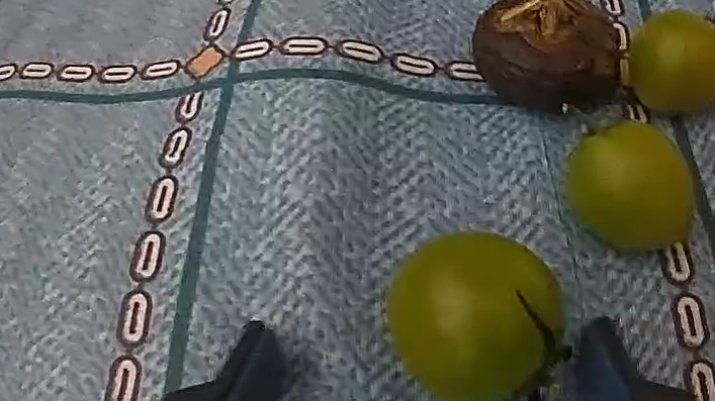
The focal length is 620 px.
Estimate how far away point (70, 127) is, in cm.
16.1
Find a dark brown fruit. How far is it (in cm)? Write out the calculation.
Location: (546, 51)
Opposite edges: (471, 48), (623, 56)
Size in the image = √((623 − 471)² + (56 − 48)²) = 152 px
Real size ≈ 4.1 cm
Distance = focal length × real size ÷ size in the image = 620 × 4.1 ÷ 152 = 16.7 cm
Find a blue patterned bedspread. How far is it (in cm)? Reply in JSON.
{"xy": [29, 212], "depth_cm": 14.3}
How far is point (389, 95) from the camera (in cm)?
16.7
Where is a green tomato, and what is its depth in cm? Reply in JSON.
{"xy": [475, 318], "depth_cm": 10.0}
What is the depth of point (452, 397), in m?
0.10
